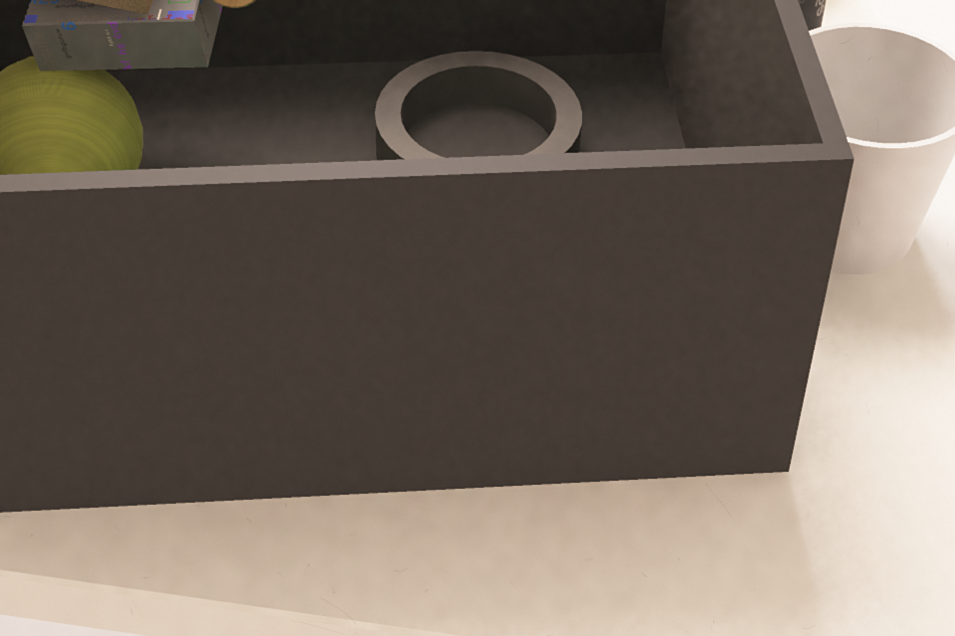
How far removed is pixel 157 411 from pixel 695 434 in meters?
0.22

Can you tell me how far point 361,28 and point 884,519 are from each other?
1.238 feet

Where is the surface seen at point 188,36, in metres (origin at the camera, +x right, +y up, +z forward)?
(-0.125, 0.122, 0.816)

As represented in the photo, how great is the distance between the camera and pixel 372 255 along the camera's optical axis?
68.2cm

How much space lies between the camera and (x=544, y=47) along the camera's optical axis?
3.226ft

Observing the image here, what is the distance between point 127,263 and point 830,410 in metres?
0.32

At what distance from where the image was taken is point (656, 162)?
2.183 ft

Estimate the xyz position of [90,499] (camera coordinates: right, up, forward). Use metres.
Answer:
(-0.157, -0.074, 0.763)

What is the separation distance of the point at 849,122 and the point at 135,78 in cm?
36.1

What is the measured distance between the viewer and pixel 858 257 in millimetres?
867

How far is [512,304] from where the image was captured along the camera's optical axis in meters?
0.71

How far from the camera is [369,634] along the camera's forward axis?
2.398ft

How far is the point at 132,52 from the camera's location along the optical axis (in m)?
0.83

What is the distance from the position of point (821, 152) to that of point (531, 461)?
0.18 meters

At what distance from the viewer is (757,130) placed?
77.7 cm

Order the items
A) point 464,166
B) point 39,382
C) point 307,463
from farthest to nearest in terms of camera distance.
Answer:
point 307,463 > point 39,382 > point 464,166

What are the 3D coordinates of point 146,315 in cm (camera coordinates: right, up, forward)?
(-12.2, 0.1, 69.3)

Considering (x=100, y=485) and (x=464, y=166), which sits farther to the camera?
(x=100, y=485)

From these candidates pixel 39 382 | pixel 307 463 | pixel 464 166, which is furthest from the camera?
pixel 307 463

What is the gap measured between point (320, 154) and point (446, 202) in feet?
0.89

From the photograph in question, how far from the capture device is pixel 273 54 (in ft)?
3.19
